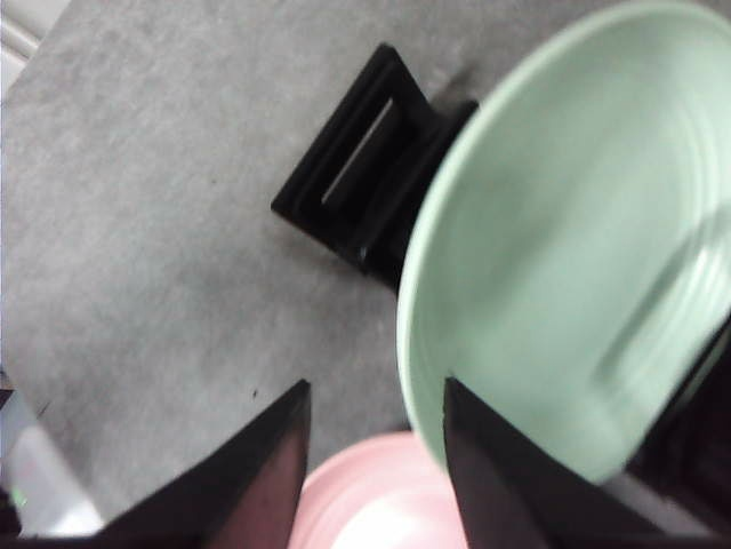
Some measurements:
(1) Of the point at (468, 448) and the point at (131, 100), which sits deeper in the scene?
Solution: The point at (131, 100)
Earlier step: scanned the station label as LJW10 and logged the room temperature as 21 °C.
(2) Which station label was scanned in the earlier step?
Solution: The station label scanned earlier was LJW10.
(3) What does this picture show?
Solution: A pale green plate stands tilted by a black holder on a mottled grey surface, with a round pink dish partly in view below it and two dark gripper fingers at the bottom edge.
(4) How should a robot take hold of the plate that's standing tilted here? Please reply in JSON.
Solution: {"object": "green plate", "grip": "pinch the exposed rim with one finger on each side", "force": "gentle but firm", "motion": "lift slowly along the plane of the plate, clear of the black support", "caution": "avoid bumping the pink dish nearby"}
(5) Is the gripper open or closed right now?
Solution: The gripper is open, with a clear gap between its two fingers.
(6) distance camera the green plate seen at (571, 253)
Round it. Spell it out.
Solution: Twenty-two centimetres
